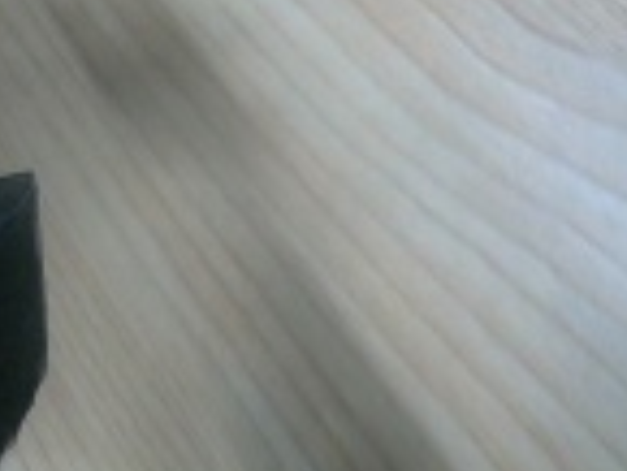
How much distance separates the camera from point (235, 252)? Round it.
15 centimeters.
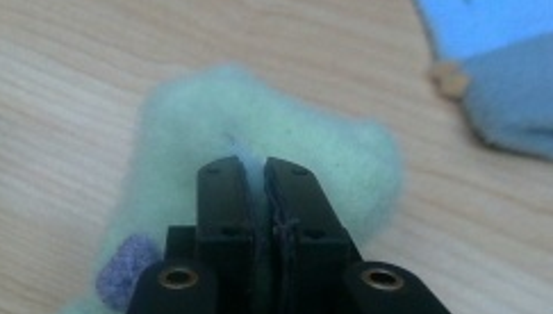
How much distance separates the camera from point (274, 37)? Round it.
22 centimeters.
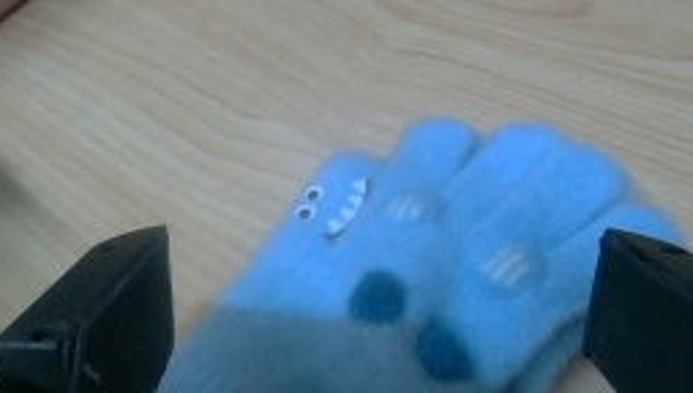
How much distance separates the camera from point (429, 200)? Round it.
16 centimeters.
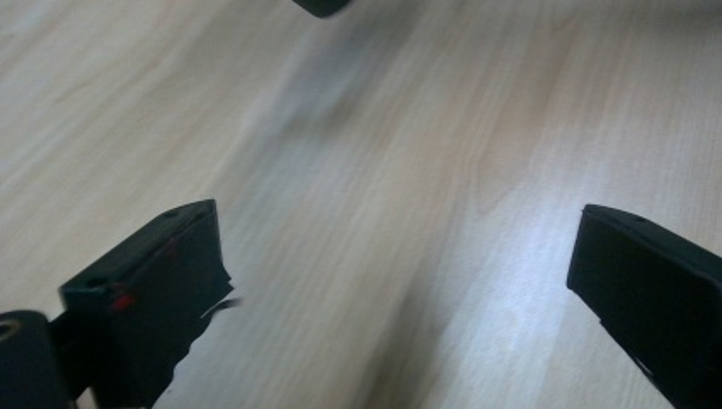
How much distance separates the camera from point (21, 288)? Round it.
16 centimeters.
